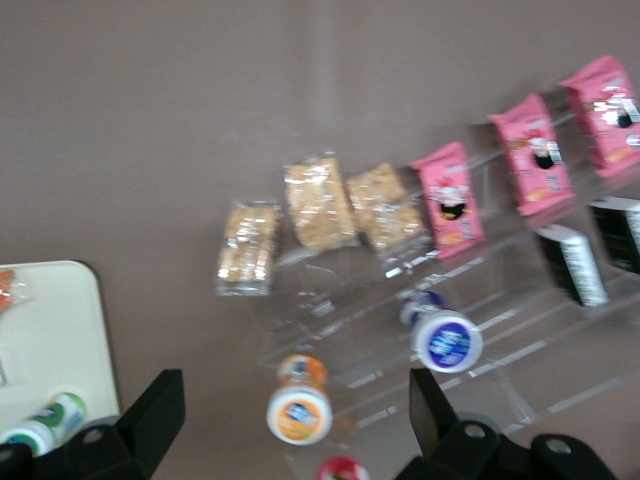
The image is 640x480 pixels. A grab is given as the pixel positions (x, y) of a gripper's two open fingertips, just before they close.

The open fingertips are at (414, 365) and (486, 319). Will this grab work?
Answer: Yes

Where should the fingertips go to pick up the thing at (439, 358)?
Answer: [[407, 354], [472, 308]]

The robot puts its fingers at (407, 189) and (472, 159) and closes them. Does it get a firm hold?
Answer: Yes

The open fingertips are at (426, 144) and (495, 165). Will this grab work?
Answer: No

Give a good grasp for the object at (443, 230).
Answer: [[409, 214], [478, 190]]

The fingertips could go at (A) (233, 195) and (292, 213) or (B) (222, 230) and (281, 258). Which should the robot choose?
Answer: B

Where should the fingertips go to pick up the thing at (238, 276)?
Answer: [[217, 244], [282, 252]]

